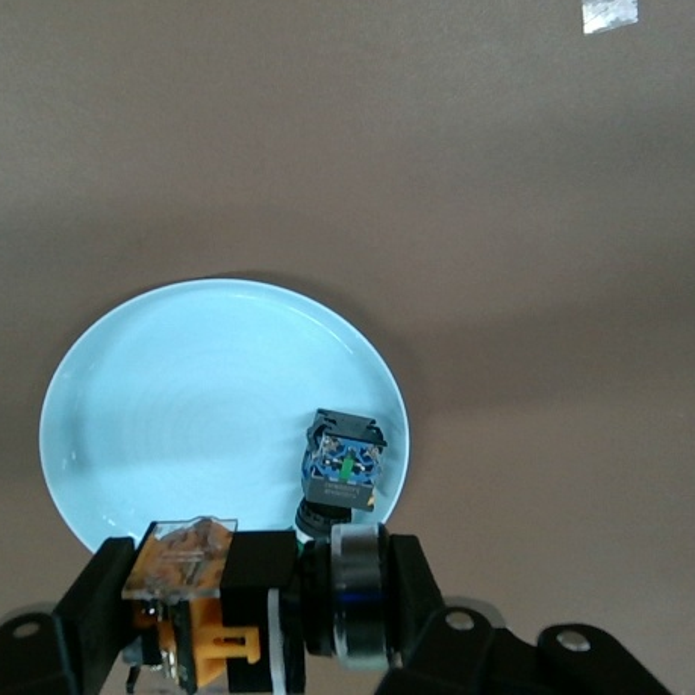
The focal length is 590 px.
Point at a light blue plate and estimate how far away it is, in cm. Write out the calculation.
Pixel: (190, 408)
Edges: (40, 422), (401, 397)
Size in the image = sqrt((401 - 40)^2 + (422 - 397)^2) = 362 px
Real size: about 17.8 cm
Depth = focal length * real size / size in the image = 590 * 17.8 / 362 = 29.0 cm
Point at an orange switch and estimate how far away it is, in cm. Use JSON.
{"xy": [203, 604], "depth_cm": 13.2}
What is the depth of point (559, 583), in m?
0.36
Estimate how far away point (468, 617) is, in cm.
11.1
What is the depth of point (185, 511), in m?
0.32
